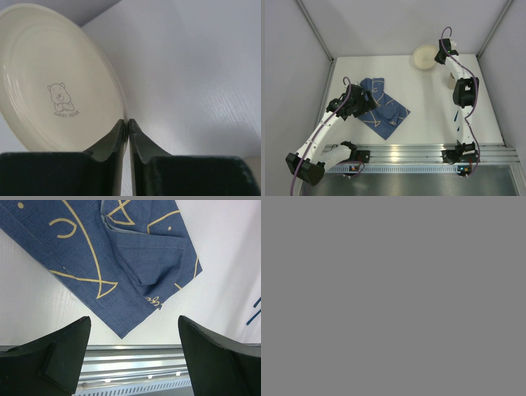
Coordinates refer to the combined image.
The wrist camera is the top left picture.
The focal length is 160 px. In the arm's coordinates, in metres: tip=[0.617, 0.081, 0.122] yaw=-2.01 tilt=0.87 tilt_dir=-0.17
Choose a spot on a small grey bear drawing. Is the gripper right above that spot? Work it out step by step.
Small grey bear drawing: at (60, 98)
Spot straight below the gripper: (145, 110)
Offset right in the picture ~ -0.086 m
Offset up in the picture ~ 0.018 m
Picture right, in the arm's axes = (cos(yaw), sin(yaw)) = (cos(-2.01), sin(-2.01)) = (-0.425, -0.905)
Picture up, in the arm's axes = (-sin(yaw), cos(yaw)) = (0.905, -0.425)
Move = offset right * picture right + offset up * picture up = -0.086 * (-0.425, -0.905) + 0.018 * (0.905, -0.425) = (0.053, 0.070) m
New position = tip + move = (0.617, 0.081) + (0.053, 0.070) = (0.670, 0.151) m
Length of the move = sqrt(0.053**2 + 0.070**2) = 0.088 m
Lined up (within 0.02 m)? 0.088 >= 0.02, so no
